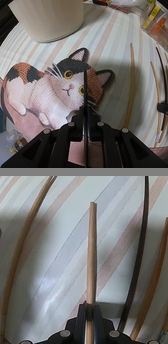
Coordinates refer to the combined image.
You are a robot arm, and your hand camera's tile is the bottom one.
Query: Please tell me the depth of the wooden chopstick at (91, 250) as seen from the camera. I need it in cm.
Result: about 12.6 centimetres
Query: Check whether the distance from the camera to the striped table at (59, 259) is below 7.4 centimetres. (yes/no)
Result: no
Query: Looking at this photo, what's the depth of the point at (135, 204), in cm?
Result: about 13.4 centimetres
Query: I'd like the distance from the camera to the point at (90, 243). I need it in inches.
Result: about 5.0 inches
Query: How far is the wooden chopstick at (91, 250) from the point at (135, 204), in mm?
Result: about 78 millimetres
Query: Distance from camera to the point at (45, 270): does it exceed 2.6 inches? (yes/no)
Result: yes
